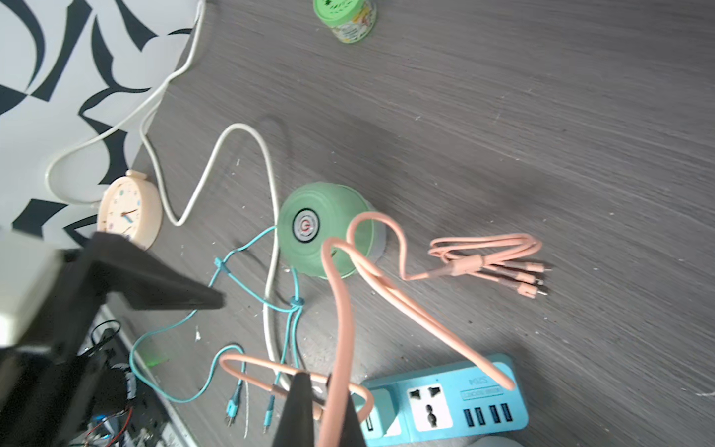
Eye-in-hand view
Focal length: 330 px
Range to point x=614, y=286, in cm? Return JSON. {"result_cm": 29.9}
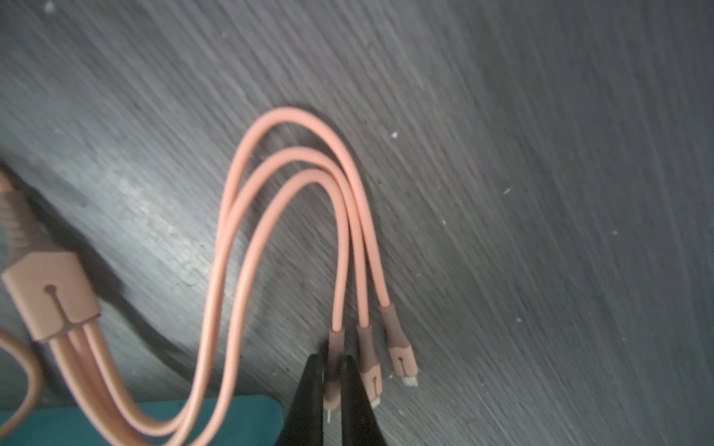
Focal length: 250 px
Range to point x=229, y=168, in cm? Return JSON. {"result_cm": 7.6}
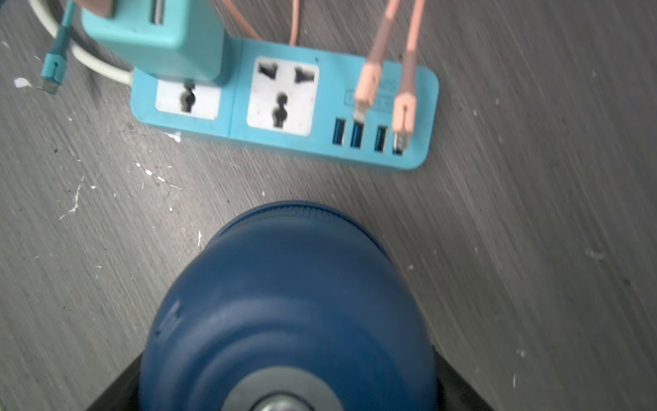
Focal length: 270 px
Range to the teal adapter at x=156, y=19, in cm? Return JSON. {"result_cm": 9.0}
